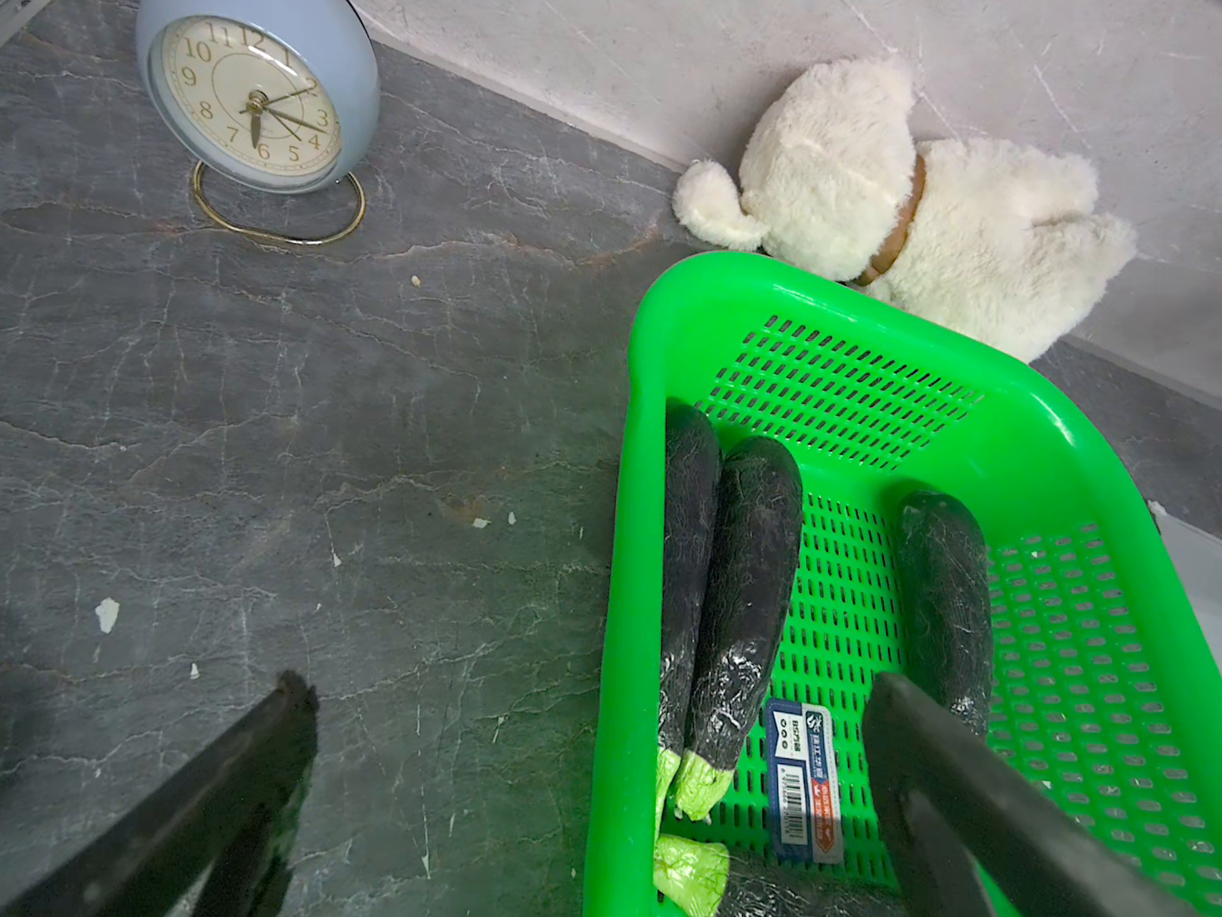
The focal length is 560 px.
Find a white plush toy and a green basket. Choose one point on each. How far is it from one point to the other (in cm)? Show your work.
White plush toy: at (962, 228), depth ~ 34.8 cm
Green basket: at (896, 406), depth ~ 29.1 cm
Difference across the image ~ 12.5 cm
Depth difference = 34.8 - 29.1 = 5.7 cm
Total distance = sqrt(difference across the image**2 + depth difference**2) = sqrt(12.5**2 + 5.7**2) = 13.7 cm
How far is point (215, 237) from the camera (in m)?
0.26
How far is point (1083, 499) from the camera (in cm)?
27.4
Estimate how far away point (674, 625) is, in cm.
22.0
